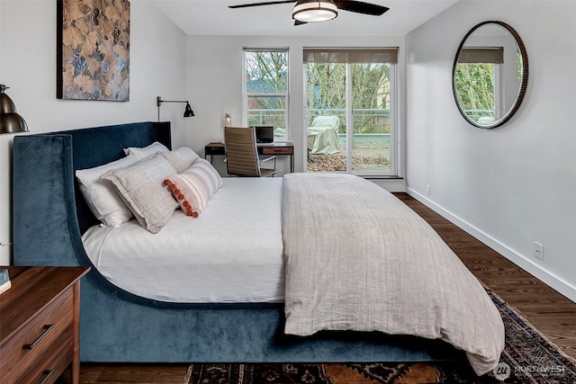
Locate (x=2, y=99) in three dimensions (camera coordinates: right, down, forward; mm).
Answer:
(-1023, -332, 1395)

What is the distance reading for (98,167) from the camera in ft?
6.77

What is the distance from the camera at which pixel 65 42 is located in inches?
85.4

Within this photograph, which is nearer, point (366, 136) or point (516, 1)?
point (516, 1)

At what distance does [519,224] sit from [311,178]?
1.71 metres

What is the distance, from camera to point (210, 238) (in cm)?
180

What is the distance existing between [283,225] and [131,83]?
2206mm

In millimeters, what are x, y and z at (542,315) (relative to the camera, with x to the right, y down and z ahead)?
(1509, 732, 2312)

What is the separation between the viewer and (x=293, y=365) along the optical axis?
1.83m

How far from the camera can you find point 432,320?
1.62m

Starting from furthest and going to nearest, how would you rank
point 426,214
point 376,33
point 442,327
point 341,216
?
point 376,33, point 426,214, point 341,216, point 442,327

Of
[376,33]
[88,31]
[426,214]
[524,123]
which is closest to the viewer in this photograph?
[88,31]

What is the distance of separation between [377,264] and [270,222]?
61 centimetres

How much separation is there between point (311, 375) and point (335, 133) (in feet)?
15.4

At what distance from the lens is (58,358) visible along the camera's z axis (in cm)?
130

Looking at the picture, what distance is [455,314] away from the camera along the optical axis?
1.60 m

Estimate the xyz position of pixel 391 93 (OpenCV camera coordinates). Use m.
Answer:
(1.59, -1.53, 6.02)

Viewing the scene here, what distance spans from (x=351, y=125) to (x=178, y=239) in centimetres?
468

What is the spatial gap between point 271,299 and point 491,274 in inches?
79.0

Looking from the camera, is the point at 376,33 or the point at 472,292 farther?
the point at 376,33

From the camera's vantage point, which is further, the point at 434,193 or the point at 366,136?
the point at 366,136

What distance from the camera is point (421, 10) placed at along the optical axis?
4445mm

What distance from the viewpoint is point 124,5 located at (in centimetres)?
309
